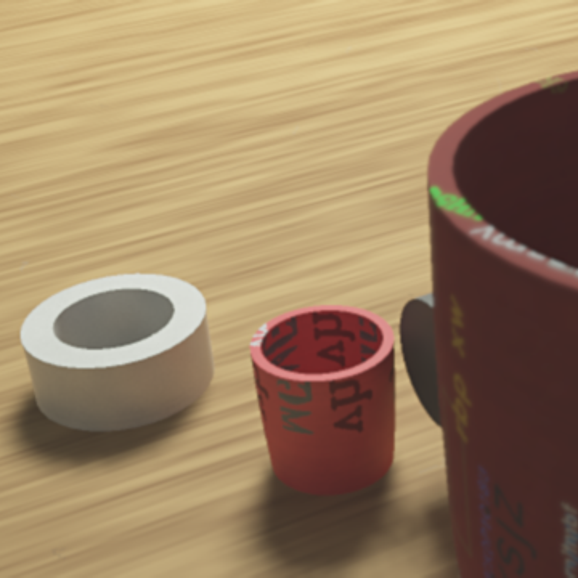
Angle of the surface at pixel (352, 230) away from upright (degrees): 90 degrees
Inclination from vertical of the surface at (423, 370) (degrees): 0 degrees
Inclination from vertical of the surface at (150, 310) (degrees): 0 degrees
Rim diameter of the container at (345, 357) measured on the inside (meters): 0.028 m
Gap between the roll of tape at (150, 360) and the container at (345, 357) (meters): 0.029 m
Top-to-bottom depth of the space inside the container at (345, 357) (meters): 0.024 m
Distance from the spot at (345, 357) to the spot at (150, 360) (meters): 0.049 m
